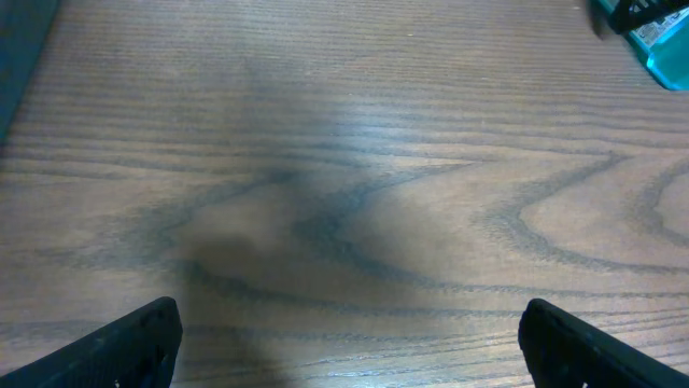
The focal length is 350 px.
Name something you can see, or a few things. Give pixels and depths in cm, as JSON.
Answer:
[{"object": "packet", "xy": [662, 43], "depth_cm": 24.3}]

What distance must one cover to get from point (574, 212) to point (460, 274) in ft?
0.282

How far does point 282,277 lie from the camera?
174 millimetres

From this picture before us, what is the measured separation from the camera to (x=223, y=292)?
168 mm

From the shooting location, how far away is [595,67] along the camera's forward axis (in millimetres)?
250

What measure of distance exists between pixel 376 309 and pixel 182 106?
0.152 meters

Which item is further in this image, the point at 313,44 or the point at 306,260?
the point at 313,44

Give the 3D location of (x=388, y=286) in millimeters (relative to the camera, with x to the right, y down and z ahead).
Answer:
(21, 47, 180)

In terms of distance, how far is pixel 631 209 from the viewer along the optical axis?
0.710 feet

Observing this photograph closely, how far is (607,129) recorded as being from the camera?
0.234 metres

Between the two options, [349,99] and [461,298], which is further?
[349,99]

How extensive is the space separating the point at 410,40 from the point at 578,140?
129 millimetres

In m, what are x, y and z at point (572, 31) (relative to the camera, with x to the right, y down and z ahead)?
(0.168, -0.122, 0.258)

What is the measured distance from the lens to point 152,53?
0.202m

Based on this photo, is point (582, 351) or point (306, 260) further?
point (306, 260)

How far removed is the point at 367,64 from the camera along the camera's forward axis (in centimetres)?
22.2

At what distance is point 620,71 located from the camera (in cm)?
25.3

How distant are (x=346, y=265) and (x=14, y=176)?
6.65 inches
